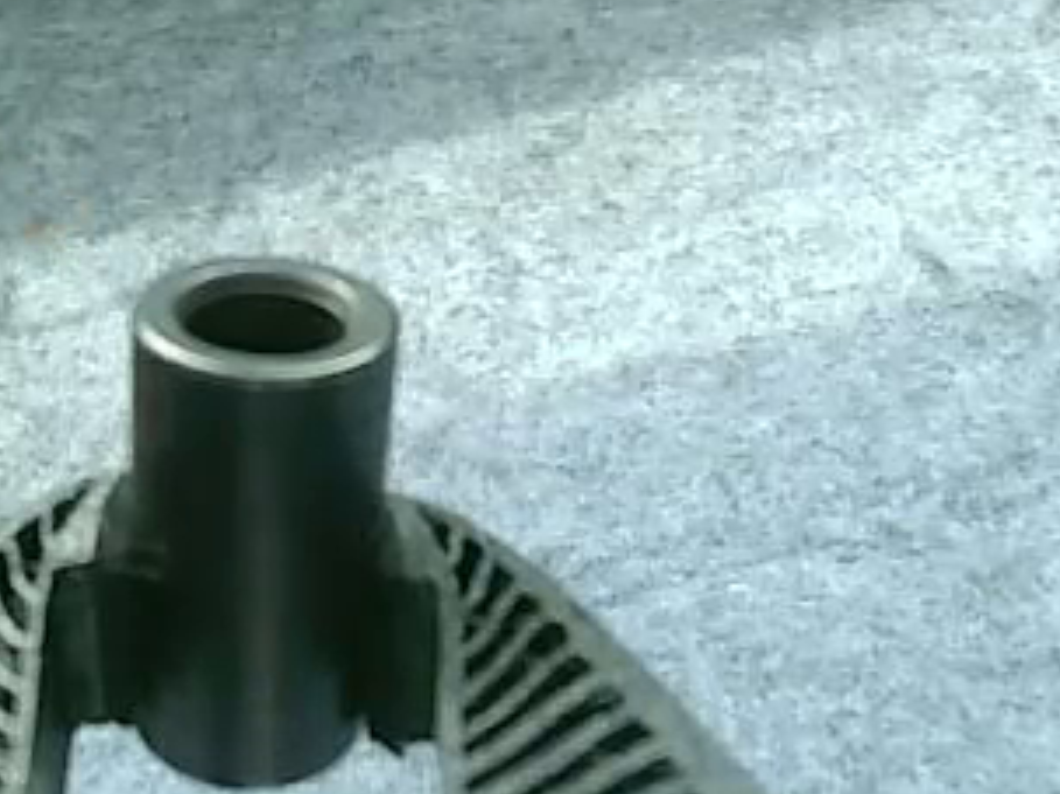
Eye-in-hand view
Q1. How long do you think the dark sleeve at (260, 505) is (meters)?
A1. 0.040m

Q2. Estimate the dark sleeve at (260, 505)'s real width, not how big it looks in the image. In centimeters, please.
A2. 2.2cm

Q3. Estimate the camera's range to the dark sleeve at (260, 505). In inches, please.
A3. 4.4in

